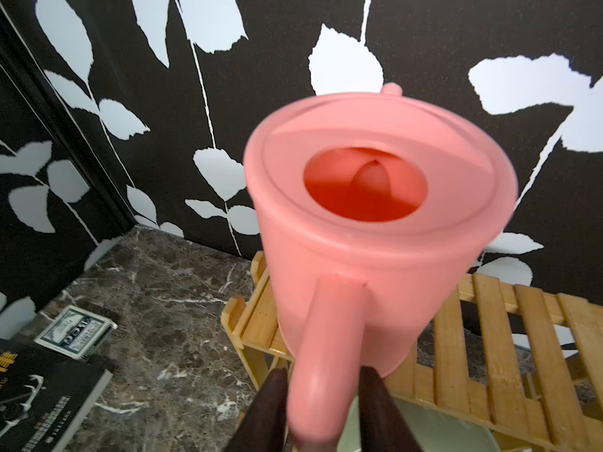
**Quick check: how far is the spot at (588, 131) from the spot at (552, 177), in cm?**
4.9 centimeters

**I'd like to know which is nearer the camera: the spot at (517, 268) or the small pink can located at (369, 234).**
The small pink can located at (369, 234)

**What's the z-distance of the spot at (588, 131) from the camera, in cm?**
22.0 centimeters

